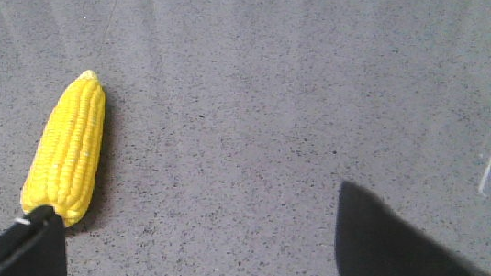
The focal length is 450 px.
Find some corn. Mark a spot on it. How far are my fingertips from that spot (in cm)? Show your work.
Where the fingertips would meet: at (206, 234), depth ≈ 11.7 cm
Corn: at (60, 182), depth ≈ 32.2 cm
Ahead = object depth - fingertip depth = 32.2 - 11.7 = 20.5 cm
Right of the fingertips ≈ -9.9 cm
Down from the fingertips ≈ 2.0 cm
Straight-line distance = sqrt(ahead^2 + right^2 + down^2) = sqrt(20.5^2 + (-9.9)^2 + 2.0^2) = 22.9 cm
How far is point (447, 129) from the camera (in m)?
0.395
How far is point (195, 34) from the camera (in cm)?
55.8
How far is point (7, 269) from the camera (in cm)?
8.5
